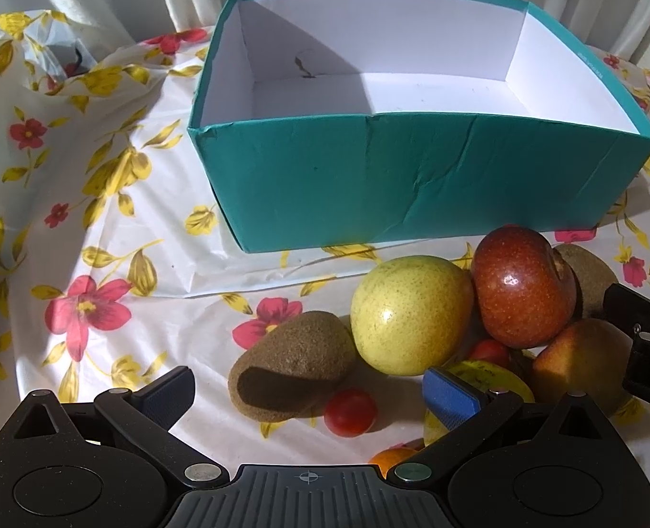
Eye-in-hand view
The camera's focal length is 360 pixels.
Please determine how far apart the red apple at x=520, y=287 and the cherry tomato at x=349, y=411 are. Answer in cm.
10.6
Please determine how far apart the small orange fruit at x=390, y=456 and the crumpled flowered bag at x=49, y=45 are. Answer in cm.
58.6
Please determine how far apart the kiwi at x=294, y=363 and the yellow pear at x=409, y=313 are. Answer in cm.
5.8
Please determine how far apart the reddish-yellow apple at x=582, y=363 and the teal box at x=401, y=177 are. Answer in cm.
12.9
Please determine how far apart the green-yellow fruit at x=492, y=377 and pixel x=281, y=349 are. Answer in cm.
9.9
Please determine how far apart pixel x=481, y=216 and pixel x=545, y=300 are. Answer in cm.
7.5
